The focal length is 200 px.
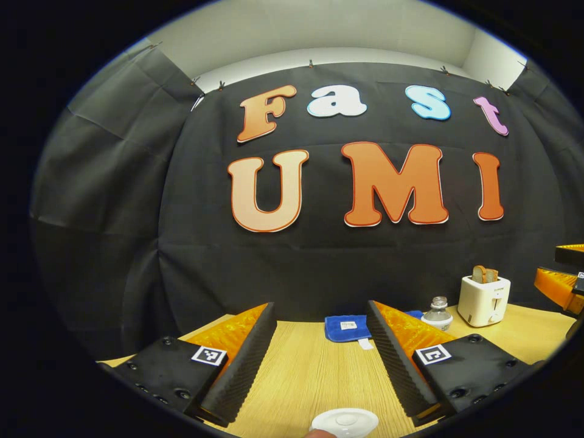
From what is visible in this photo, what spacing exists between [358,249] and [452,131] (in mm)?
622

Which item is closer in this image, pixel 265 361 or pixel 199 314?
pixel 265 361

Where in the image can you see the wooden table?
(306, 371)

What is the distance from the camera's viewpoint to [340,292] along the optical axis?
0.591m

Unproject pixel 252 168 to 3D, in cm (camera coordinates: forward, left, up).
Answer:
(69.2, 15.1, 21.0)

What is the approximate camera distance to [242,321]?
11.3 cm

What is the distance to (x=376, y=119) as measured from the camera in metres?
0.569

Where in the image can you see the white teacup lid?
[344, 421]

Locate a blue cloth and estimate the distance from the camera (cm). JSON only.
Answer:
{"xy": [346, 327], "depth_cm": 50.7}

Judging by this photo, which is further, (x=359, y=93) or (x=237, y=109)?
(x=237, y=109)

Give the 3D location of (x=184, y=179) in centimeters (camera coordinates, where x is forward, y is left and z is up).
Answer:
(72.1, 46.3, 19.0)

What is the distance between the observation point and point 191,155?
0.743 metres

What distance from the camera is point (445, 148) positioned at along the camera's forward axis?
0.476 metres

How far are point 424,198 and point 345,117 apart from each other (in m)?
0.432

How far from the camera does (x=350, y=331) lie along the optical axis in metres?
0.484

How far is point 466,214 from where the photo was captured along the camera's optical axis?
1.485 ft

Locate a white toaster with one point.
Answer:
[483, 299]

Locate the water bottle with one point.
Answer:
(437,312)

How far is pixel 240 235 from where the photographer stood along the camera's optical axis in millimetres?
682

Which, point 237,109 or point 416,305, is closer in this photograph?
point 416,305

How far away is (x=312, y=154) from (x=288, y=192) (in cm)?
17.0

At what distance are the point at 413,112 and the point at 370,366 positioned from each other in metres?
0.924
